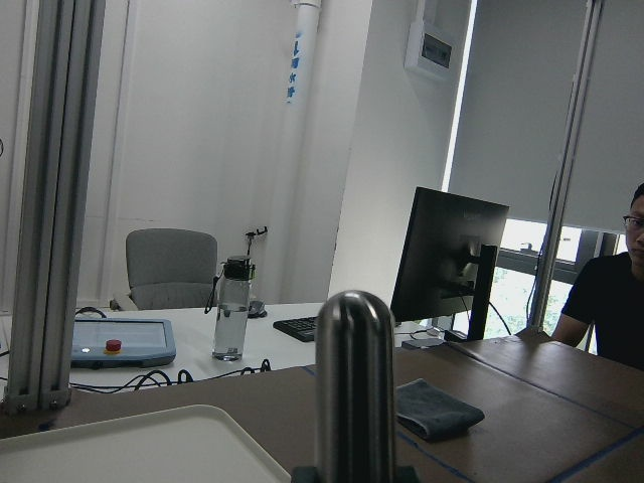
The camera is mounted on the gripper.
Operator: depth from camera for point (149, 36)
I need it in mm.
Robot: approximately 2406 mm
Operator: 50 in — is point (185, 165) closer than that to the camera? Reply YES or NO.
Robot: NO
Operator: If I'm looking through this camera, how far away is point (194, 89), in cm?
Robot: approximately 260.0 cm
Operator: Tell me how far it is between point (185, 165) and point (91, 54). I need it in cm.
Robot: approximately 219.8 cm
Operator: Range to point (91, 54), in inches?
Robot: approximately 20.4 in
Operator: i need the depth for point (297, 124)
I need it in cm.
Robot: approximately 263.7 cm
